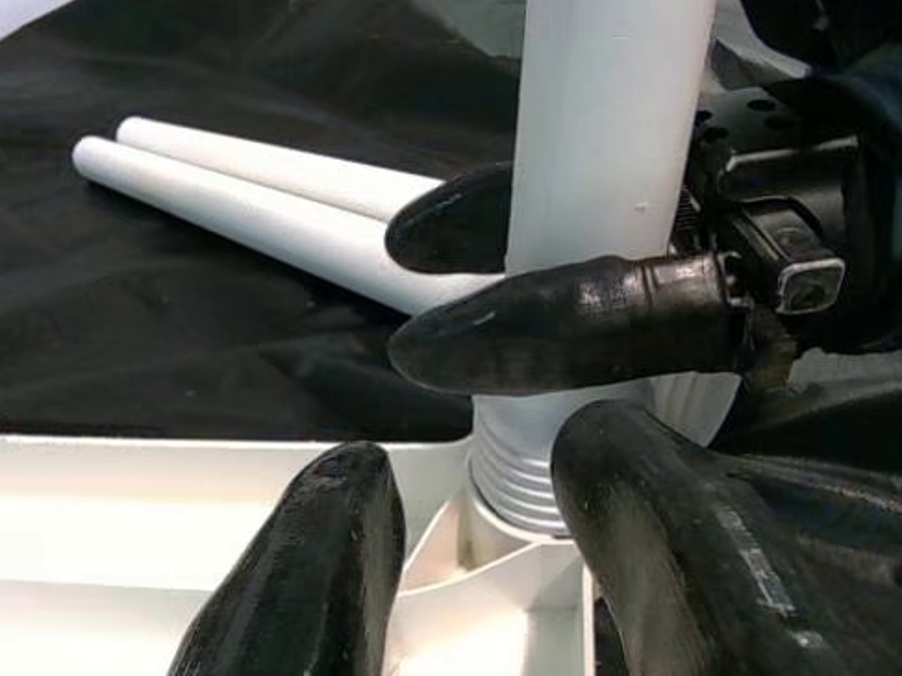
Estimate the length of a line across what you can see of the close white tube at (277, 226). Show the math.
True span ≈ 2.9 cm
Opposite edges: (266, 255), (291, 195)
Span in pixels = sqrt((291 - 266)^2 + (255 - 195)^2) = 65 px
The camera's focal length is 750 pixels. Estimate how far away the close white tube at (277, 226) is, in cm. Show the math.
Depth = focal length * true span / span in pixels = 750 * 2.9 / 65 = 33.5 cm
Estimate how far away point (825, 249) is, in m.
0.142
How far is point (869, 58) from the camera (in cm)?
14.1
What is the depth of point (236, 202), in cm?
34.0
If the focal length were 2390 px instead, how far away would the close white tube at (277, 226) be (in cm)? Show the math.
Depth = focal length * true span / span in pixels = 2390 * 2.9 / 65 = 106.6 cm
